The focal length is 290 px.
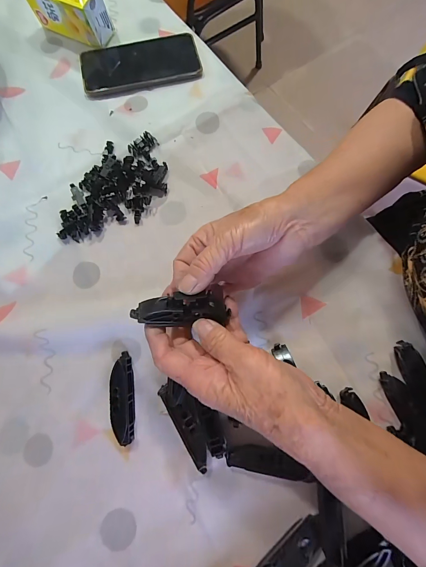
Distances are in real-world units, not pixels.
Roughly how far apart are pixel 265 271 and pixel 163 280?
0.404 ft

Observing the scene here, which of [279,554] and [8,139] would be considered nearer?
[279,554]

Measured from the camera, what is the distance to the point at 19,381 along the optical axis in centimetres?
31.9

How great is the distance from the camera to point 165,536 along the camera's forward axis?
301mm

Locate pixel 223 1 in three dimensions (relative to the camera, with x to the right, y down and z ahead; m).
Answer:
(0.028, -0.806, 0.716)

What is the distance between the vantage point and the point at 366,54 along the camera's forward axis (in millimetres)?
1050

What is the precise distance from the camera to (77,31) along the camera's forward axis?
36.6 cm

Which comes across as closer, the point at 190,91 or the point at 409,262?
the point at 409,262

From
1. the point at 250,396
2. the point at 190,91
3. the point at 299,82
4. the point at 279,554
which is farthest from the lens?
the point at 299,82

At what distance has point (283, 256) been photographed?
0.257 m

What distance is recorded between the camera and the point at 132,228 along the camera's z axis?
346 mm

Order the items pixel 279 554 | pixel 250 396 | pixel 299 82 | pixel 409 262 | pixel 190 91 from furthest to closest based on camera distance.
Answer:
pixel 299 82
pixel 190 91
pixel 409 262
pixel 279 554
pixel 250 396

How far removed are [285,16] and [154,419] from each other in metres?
1.682

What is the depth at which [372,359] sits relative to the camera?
0.322 metres

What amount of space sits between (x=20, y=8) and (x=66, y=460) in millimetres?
593

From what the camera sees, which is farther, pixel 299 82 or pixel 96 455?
pixel 299 82

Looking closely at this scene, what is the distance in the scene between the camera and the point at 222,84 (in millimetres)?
369

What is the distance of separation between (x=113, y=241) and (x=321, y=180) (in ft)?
0.781

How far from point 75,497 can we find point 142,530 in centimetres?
6.9

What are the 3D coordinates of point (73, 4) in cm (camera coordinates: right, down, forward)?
(-17.9, -36.1, 31.9)

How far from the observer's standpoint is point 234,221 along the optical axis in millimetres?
242

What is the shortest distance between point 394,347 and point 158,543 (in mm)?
288

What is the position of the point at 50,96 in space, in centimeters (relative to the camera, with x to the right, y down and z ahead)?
(-22.6, -26.2, 36.2)
